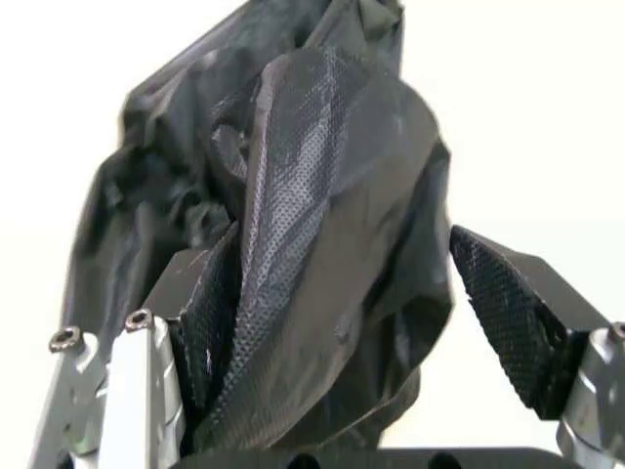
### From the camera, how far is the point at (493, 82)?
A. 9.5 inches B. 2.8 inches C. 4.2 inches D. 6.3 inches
A

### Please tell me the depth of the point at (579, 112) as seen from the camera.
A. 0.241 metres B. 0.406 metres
A

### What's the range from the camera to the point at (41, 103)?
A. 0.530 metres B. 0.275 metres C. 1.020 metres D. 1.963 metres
B

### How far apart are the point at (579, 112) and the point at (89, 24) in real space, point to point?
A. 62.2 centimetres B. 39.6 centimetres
B

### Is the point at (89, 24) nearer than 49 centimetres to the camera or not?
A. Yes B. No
A

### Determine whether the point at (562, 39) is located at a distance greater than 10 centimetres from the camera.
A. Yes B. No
A

